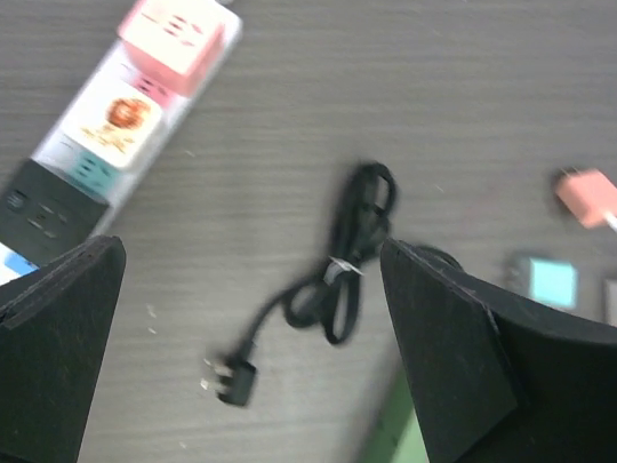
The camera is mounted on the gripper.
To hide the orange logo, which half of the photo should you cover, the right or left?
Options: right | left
left

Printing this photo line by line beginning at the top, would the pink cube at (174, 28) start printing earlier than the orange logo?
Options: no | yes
yes

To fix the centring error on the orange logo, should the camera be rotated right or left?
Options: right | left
left

